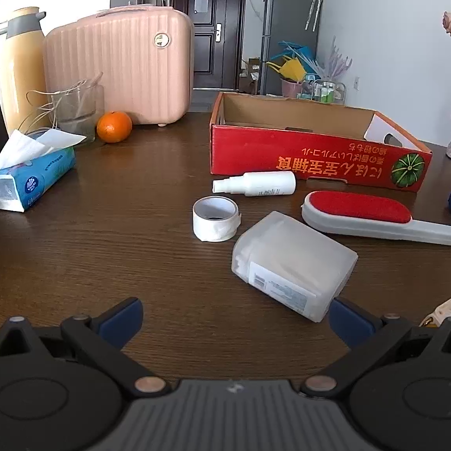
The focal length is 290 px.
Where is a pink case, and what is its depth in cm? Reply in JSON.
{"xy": [120, 65], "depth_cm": 44.5}
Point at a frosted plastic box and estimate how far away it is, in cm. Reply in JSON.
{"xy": [293, 263], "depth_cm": 20.7}
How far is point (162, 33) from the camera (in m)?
0.42
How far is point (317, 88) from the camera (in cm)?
181.7
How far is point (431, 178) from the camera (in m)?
0.46
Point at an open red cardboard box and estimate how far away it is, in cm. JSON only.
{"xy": [316, 159], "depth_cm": 36.6}
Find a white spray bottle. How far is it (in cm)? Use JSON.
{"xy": [258, 184], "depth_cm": 33.2}
